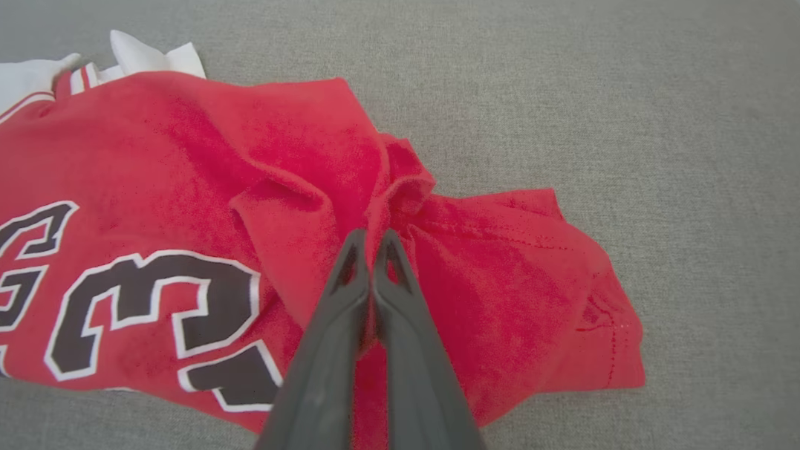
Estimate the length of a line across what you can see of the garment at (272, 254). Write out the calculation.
Physical size: about 13.8 cm
Opposite edges: (237, 423), (310, 82)
Apparent size = sqrt((310 - 237)^2 + (423 - 82)^2) = 349 px
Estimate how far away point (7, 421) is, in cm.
14.7
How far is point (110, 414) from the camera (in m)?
0.146
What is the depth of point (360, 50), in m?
0.220
